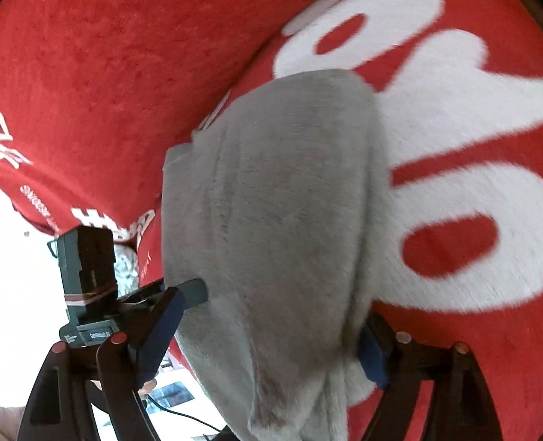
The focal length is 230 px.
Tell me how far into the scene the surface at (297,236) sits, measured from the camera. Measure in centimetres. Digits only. 11.4
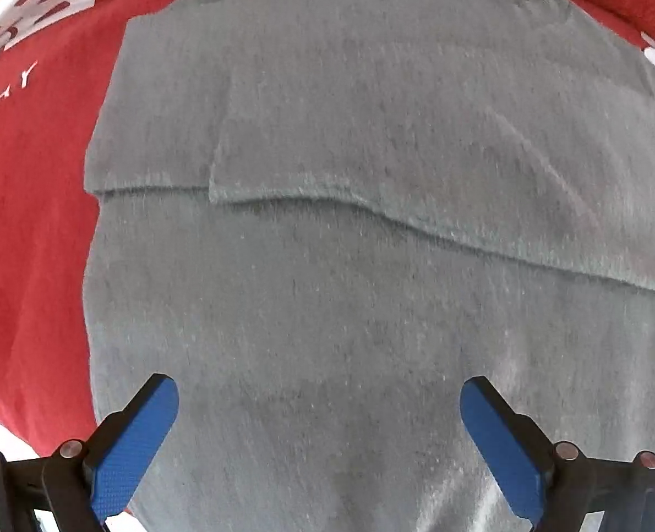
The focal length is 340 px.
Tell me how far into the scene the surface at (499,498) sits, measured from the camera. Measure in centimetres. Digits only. 14.0
